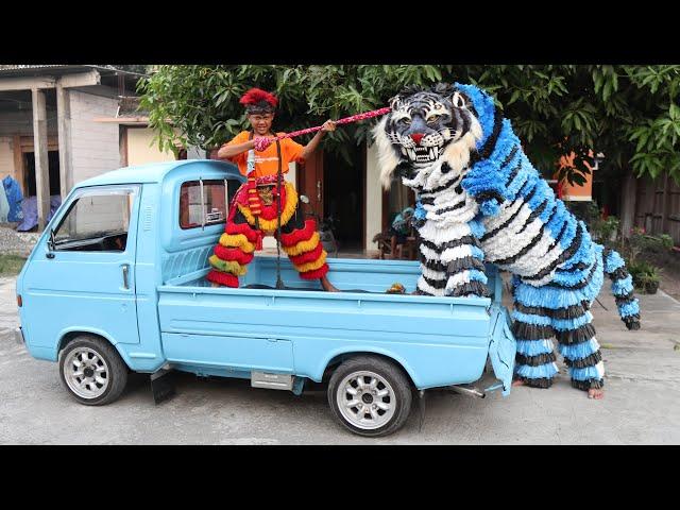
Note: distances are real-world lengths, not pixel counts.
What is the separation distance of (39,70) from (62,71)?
0.51 meters

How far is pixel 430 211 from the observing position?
4.07 m

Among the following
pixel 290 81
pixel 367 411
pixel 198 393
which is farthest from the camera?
pixel 290 81

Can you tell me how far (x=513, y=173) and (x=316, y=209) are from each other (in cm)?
636

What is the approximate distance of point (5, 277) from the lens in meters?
9.70

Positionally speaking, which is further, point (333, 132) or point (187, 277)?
point (333, 132)

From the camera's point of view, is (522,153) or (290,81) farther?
(290,81)

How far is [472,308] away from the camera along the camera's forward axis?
133 inches

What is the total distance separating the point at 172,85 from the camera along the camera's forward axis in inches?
241

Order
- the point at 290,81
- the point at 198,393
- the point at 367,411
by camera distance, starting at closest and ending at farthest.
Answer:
the point at 367,411 < the point at 198,393 < the point at 290,81

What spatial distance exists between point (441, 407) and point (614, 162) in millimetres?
3285

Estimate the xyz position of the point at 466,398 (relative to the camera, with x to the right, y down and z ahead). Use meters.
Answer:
(0.95, 1.08, 4.40)

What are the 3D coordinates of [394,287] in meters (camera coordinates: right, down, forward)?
(0.43, 0.25, 4.61)

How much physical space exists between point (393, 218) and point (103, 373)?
6221mm

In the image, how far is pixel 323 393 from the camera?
4.25 meters

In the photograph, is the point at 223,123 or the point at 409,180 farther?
the point at 223,123

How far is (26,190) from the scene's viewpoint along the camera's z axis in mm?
16656

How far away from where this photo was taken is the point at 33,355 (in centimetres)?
441

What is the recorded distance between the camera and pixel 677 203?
10961 millimetres

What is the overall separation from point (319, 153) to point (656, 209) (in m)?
7.16

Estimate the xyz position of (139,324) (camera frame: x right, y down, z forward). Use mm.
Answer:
(-1372, 477, 4031)

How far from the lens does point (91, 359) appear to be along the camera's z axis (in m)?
4.27

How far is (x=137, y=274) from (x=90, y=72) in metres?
10.6
